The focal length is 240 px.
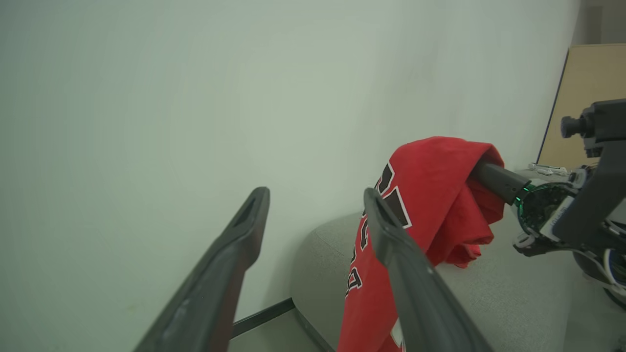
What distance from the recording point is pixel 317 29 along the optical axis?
536mm

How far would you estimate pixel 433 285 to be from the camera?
7.2 cm

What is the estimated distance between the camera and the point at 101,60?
34.2 cm

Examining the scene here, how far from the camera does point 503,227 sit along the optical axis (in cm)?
69.2

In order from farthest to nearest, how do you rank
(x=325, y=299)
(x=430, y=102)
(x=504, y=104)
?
1. (x=504, y=104)
2. (x=430, y=102)
3. (x=325, y=299)

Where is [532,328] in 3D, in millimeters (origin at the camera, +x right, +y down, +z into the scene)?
(368, 241, 377)

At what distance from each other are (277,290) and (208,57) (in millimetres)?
644

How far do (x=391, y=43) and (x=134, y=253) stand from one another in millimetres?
832

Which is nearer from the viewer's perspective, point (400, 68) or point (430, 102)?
point (400, 68)

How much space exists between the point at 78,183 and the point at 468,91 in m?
1.353

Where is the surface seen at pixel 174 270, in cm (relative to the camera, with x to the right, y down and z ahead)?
(-31.0, 18.5, 51.3)

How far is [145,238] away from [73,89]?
28.3cm

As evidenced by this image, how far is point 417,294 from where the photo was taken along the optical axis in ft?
0.236

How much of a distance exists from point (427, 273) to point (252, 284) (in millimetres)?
671

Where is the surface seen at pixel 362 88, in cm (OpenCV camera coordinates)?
(13.7, -28.1, 67.7)

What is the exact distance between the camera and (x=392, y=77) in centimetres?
73.4

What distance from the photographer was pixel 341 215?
805 millimetres

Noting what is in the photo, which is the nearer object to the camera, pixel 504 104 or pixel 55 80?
pixel 55 80

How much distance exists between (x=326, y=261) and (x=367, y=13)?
63.8 centimetres

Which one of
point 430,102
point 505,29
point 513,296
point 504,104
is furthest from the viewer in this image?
point 504,104

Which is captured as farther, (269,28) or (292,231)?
(292,231)

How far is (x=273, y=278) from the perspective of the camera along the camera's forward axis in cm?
70.4

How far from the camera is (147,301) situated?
494mm
